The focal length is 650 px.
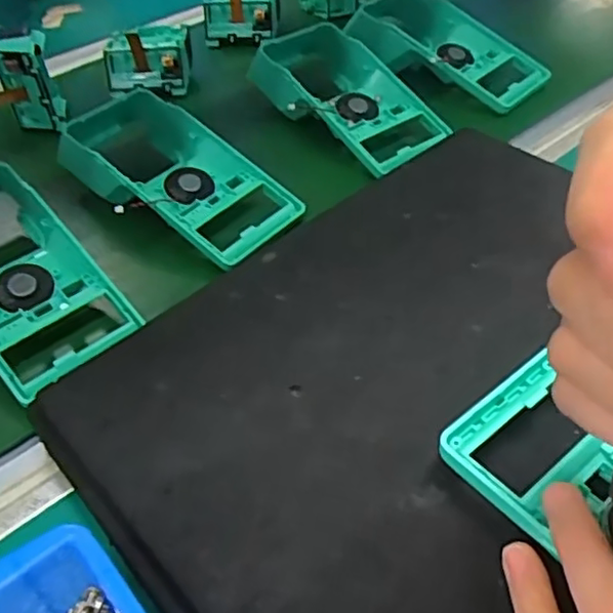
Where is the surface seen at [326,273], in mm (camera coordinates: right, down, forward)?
(11, -19, 369)

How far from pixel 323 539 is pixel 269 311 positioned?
0.131 metres

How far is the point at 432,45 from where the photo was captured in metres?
0.620

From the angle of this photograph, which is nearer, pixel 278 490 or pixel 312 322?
pixel 278 490

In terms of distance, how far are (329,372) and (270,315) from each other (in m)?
0.050

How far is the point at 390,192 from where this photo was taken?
0.417m

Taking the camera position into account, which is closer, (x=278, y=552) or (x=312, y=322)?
(x=278, y=552)

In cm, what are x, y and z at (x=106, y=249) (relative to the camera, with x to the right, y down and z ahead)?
(-14.3, -4.1, 46.0)

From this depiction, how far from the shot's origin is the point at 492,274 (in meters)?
0.358

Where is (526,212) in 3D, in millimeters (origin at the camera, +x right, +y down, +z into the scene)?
(134, -57, 394)

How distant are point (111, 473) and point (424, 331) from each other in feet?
0.545

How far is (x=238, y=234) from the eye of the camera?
0.430 m

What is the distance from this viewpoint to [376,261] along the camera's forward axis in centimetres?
37.6

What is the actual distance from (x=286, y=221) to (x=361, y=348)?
0.489 ft

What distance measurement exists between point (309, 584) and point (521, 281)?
0.656ft

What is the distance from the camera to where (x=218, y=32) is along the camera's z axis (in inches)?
26.34

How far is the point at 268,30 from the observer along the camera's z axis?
0.665 metres

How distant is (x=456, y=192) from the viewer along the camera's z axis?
0.414 meters

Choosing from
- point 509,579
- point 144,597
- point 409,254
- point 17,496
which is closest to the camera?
point 509,579

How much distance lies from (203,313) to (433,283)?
128mm

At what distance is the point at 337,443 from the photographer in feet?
0.941

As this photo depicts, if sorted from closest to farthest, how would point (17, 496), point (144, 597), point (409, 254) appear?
point (144, 597)
point (17, 496)
point (409, 254)

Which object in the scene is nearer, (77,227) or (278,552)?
(278,552)
